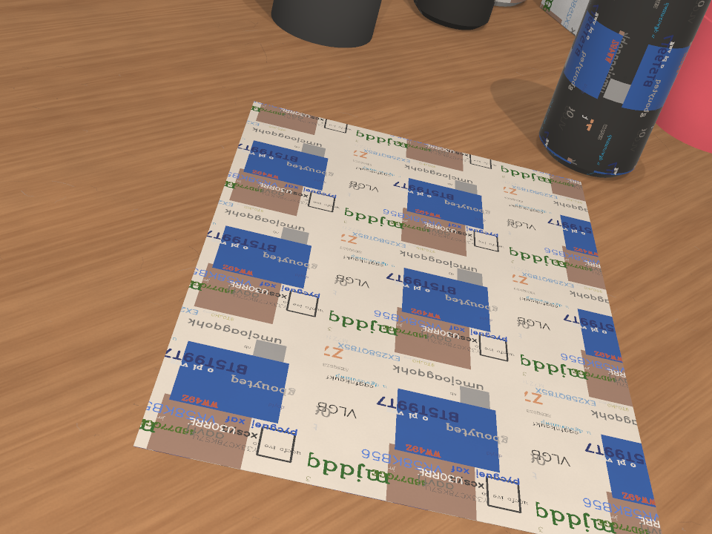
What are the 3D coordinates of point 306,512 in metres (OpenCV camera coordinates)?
(-0.018, 0.090, 0.371)

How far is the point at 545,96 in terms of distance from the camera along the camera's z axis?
0.733 meters

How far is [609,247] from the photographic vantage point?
57.9 cm

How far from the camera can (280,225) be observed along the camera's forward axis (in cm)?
51.8

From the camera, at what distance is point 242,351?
43.3 centimetres

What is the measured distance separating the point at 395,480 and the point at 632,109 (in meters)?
0.321

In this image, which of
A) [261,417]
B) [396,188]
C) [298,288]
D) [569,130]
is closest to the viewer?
[261,417]

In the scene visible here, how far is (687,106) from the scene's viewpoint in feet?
2.346

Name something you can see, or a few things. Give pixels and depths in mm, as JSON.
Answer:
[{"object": "mug", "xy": [693, 93], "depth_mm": 709}]

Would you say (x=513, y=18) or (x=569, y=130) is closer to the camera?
(x=569, y=130)

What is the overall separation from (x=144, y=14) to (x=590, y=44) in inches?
11.66

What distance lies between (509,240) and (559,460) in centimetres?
16.4

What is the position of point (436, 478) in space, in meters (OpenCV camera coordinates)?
(0.032, 0.083, 0.400)

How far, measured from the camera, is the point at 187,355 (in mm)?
423

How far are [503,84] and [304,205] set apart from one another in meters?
0.256

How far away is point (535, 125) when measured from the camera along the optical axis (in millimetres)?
689

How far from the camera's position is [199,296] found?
45.7 cm

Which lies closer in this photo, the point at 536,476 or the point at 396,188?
the point at 536,476
